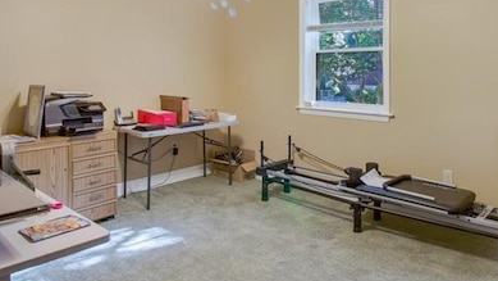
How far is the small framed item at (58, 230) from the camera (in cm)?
127.7
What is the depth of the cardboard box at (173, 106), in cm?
427.3
